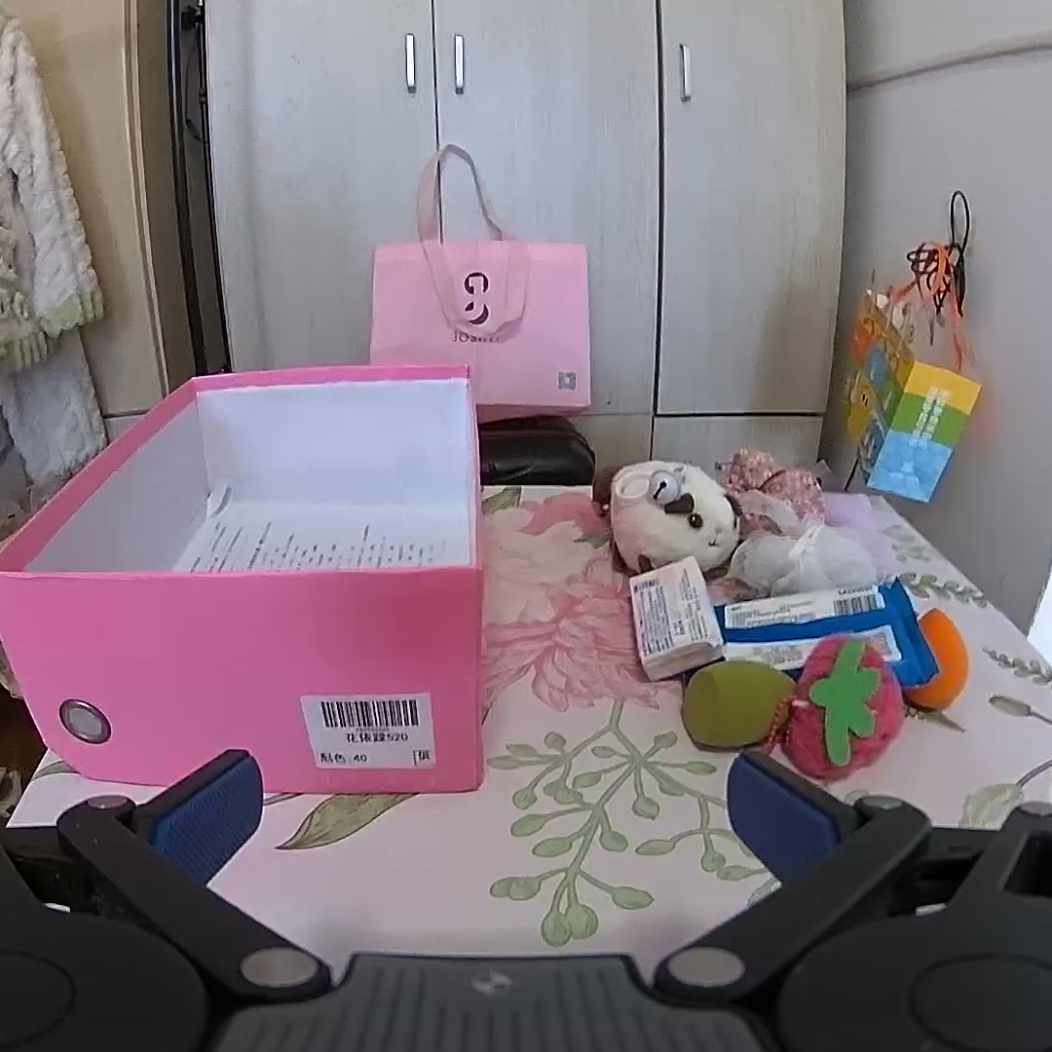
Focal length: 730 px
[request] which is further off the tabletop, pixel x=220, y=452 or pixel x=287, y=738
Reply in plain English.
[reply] The one that's higher is pixel x=220, y=452.
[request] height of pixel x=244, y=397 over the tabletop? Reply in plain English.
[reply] Relative to the tabletop, the height of pixel x=244, y=397 is 3.9 inches.
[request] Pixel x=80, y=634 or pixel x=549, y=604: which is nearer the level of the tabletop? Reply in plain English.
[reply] Of pixel x=80, y=634 and pixel x=549, y=604, pixel x=549, y=604 is lower.
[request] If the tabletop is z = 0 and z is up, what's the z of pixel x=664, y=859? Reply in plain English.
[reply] Relative to the tabletop, the height of pixel x=664, y=859 is 0.0 inches.
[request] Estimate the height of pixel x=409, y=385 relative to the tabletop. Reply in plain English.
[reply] Relative to the tabletop, the height of pixel x=409, y=385 is 4.0 inches.
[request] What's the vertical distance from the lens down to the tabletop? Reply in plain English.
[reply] The camera is 9.0 inches above the tabletop.
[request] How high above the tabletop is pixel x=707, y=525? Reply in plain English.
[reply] Pixel x=707, y=525 is 1.9 inches above the tabletop.
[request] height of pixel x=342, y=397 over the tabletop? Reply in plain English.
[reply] Relative to the tabletop, the height of pixel x=342, y=397 is 3.7 inches.
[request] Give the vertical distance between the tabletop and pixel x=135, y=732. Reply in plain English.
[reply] Measured up from the tabletop, pixel x=135, y=732 is at 1.4 inches.
